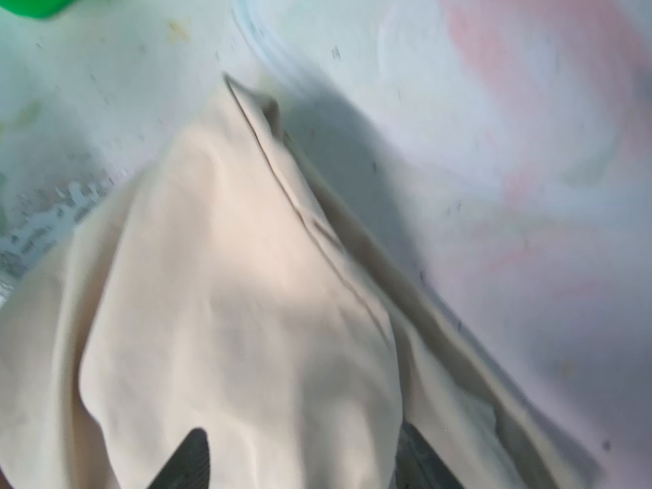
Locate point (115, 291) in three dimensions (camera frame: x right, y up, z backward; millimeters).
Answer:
(-102, -22, -157)

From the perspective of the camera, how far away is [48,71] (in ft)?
0.80

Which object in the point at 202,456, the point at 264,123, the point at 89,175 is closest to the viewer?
the point at 202,456

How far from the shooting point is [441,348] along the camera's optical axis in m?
0.17

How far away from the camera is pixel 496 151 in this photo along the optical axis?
0.19 m

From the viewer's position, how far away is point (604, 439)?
0.16m

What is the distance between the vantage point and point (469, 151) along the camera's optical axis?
0.617ft

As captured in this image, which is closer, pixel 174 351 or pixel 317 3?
pixel 174 351

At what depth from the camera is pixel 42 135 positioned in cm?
23.4

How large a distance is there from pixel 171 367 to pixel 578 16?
26.3 centimetres

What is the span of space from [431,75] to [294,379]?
0.549 feet

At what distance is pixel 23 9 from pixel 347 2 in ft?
0.80

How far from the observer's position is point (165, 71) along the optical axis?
22.6 centimetres

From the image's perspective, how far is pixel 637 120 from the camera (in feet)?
0.59

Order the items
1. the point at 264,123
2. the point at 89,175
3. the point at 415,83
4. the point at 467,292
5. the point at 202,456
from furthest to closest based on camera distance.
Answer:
the point at 89,175
the point at 415,83
the point at 467,292
the point at 264,123
the point at 202,456

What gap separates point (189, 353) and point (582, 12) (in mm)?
255

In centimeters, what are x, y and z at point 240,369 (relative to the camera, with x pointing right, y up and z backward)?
(-3.9, -5.2, -15.0)

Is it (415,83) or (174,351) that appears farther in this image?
(415,83)

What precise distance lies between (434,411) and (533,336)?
60mm

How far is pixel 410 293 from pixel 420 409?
50 millimetres

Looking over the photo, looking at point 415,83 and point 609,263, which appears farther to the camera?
point 415,83

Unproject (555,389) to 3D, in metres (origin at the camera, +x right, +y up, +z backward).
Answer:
(0.103, -0.061, -0.166)

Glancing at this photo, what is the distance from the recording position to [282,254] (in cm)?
15.5
